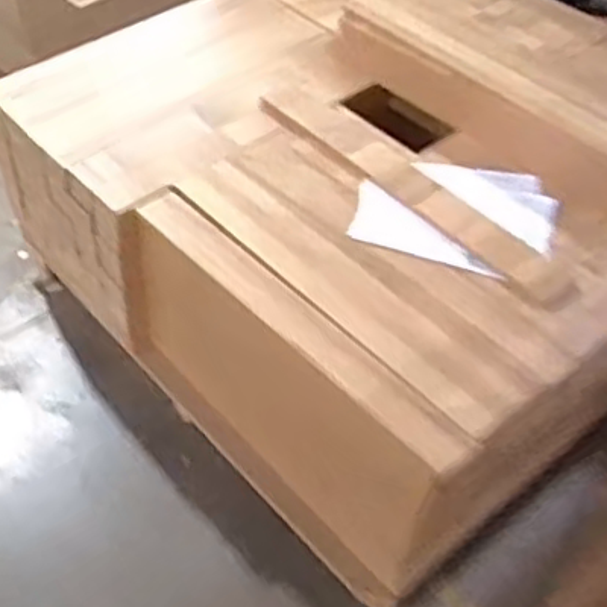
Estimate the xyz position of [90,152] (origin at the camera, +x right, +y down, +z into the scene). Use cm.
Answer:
(-39.9, -28.2, 160.7)

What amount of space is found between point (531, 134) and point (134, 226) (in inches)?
29.20

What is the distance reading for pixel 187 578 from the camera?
5.340 ft

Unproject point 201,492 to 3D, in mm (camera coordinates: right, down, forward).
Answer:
(-200, 363, 1688)

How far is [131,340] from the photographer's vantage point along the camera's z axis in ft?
5.817

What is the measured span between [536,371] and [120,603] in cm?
85.9

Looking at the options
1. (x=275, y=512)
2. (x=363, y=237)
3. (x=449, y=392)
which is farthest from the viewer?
(x=275, y=512)

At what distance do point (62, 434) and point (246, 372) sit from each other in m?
0.509

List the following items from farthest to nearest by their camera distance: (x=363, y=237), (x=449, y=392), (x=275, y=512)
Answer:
(x=275, y=512), (x=363, y=237), (x=449, y=392)

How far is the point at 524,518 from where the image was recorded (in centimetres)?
166.3

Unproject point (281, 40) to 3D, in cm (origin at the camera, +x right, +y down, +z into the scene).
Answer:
(-5.1, -56.9, 189.5)

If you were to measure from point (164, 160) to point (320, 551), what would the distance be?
0.759 m

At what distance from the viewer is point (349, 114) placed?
5.627 ft

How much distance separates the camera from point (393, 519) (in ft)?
4.841

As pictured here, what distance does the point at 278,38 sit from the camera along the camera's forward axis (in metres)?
1.902

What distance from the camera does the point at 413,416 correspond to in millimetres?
1247

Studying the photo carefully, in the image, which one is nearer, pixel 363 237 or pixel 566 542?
pixel 363 237

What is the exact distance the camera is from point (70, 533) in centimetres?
170.3

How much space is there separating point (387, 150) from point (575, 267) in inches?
15.20

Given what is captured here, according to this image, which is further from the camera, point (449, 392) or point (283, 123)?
point (283, 123)

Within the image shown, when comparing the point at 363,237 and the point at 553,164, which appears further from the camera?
the point at 553,164

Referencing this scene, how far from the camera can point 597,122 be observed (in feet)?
5.176

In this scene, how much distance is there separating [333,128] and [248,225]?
13.09 inches
